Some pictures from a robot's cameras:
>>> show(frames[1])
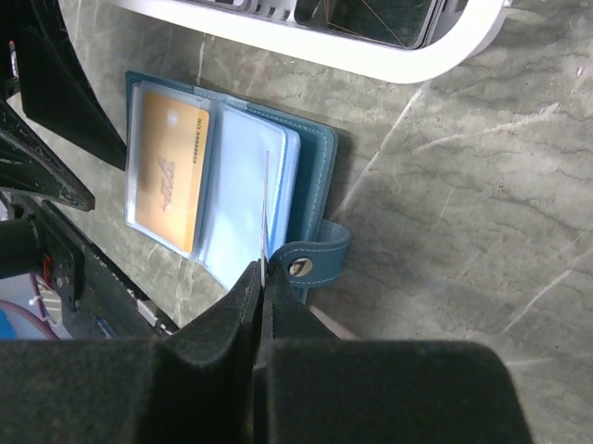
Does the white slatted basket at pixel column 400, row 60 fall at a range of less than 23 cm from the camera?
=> Yes
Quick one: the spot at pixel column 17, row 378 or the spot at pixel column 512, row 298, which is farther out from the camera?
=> The spot at pixel column 512, row 298
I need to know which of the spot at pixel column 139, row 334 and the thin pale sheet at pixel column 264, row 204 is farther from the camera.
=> The spot at pixel column 139, row 334
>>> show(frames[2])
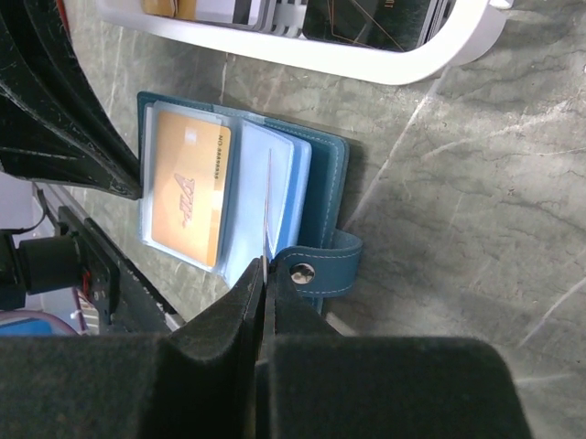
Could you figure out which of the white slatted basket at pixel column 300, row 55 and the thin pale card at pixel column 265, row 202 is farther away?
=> The thin pale card
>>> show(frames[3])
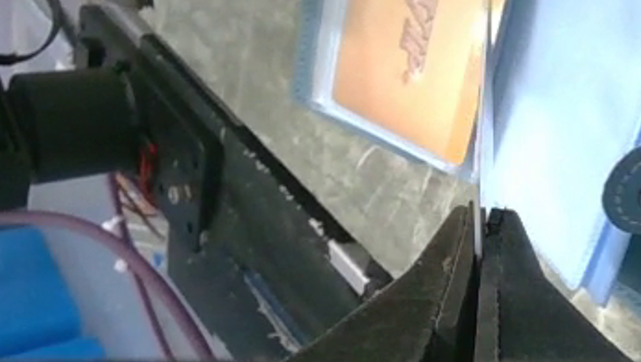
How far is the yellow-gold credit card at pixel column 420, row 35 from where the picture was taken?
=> 24.5 cm
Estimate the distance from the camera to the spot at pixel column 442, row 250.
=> 11.7 cm
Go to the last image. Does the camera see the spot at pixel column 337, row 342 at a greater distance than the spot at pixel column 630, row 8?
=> No
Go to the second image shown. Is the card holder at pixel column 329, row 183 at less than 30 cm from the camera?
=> Yes
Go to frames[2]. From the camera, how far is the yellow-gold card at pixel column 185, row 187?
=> 23.9 cm
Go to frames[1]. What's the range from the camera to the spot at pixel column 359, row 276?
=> 17.8 cm
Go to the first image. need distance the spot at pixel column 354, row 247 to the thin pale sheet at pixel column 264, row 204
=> 4.5 cm
